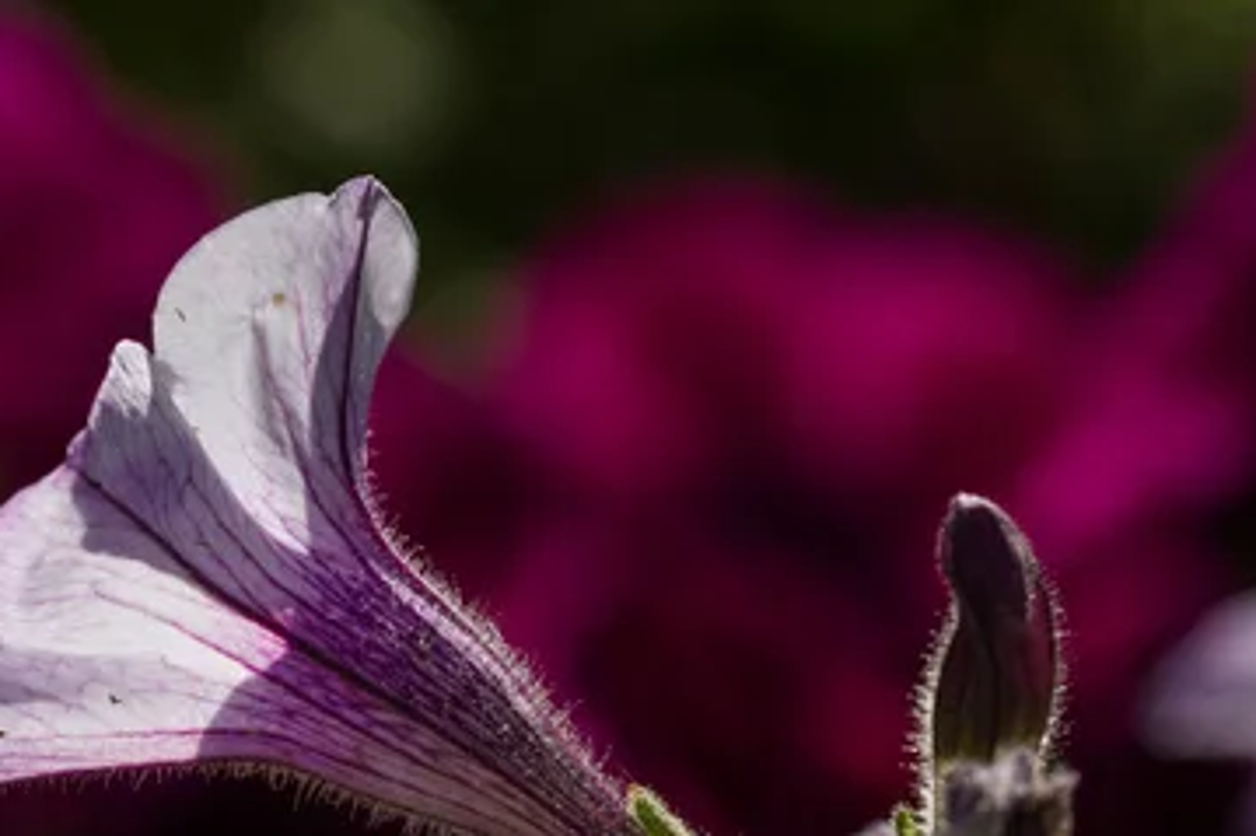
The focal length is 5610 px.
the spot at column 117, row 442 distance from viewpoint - 14in.
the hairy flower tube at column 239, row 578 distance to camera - 14in.
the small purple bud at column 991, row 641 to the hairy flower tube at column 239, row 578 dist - 2in.
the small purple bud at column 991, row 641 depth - 13in.
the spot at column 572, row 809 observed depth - 14in.
